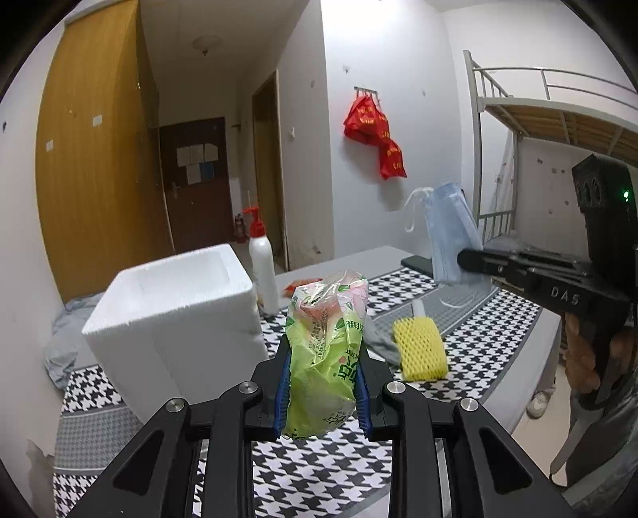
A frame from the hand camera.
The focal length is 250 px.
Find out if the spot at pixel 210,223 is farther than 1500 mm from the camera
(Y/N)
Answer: Y
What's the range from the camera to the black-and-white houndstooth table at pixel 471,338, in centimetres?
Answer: 34.8 cm
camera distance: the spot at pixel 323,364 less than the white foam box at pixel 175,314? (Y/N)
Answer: Y
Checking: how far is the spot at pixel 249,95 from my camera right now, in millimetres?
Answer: 2330 mm
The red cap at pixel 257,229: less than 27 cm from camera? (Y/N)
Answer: N
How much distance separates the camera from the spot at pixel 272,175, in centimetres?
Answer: 265.8 cm
